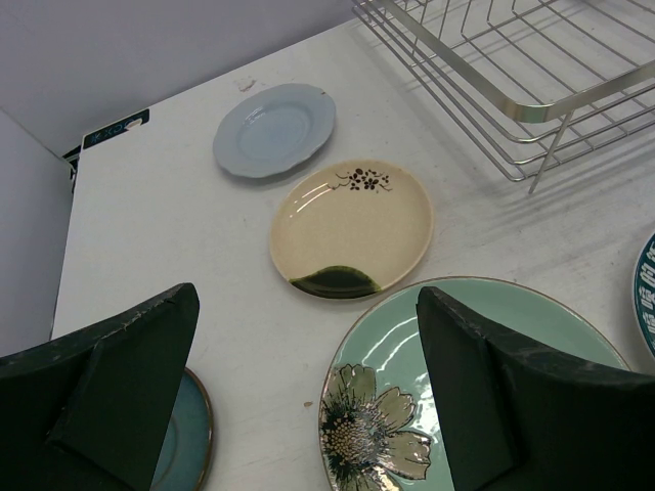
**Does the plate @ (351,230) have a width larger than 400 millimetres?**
nope

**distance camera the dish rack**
approx. 410 millimetres

